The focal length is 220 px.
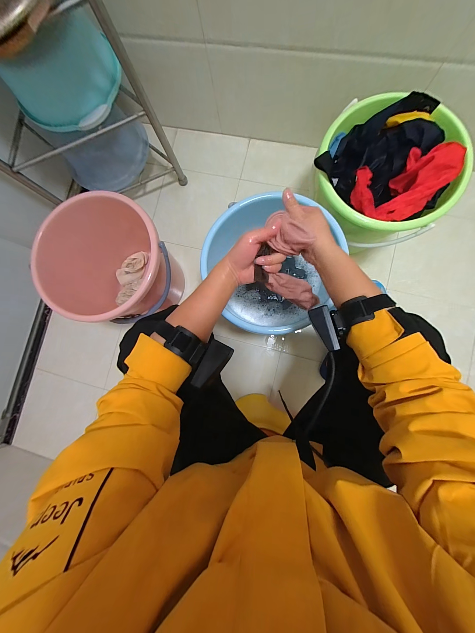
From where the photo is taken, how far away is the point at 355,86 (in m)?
0.600

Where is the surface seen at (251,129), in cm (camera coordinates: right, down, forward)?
(5.3, -69.8, 80.9)

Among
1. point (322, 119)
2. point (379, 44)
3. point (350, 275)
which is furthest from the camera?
point (322, 119)

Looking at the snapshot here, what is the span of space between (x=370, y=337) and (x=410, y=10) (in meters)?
0.729

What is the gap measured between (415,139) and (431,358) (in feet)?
1.740

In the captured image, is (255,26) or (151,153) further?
(151,153)

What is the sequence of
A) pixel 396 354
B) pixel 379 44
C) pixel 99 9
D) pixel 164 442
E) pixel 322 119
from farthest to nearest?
pixel 322 119, pixel 379 44, pixel 99 9, pixel 396 354, pixel 164 442

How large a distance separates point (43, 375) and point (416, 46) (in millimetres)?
1520

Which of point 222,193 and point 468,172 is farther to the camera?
point 222,193

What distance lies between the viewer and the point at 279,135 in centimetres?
80.8

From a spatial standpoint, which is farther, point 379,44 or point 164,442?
point 379,44

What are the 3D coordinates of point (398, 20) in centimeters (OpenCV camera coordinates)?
(35.5, -65.3, 47.9)

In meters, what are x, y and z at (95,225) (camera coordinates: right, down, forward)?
(-0.451, -0.292, 0.692)

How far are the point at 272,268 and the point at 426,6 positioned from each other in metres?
0.665

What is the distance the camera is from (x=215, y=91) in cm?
69.9

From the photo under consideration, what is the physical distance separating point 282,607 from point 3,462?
1.202 m

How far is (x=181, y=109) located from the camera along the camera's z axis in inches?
30.14

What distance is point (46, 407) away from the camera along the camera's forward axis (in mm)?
902

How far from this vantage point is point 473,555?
0.142 meters

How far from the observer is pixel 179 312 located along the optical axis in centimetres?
31.1

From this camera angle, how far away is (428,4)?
1.457 feet

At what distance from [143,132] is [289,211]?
758 mm

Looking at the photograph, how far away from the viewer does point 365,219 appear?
1.606ft
